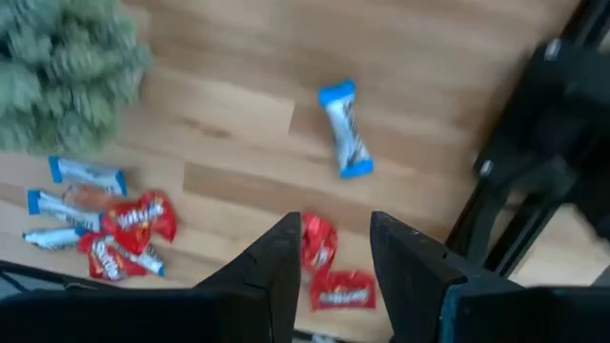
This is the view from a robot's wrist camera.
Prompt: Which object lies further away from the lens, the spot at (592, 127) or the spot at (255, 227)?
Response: spot at (255, 227)

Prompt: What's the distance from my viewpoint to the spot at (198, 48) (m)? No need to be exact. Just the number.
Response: 0.28

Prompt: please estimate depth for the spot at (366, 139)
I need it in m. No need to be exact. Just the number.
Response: 0.31

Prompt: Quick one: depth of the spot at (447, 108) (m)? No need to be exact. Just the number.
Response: 0.29

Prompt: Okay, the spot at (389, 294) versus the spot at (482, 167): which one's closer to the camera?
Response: spot at (389, 294)

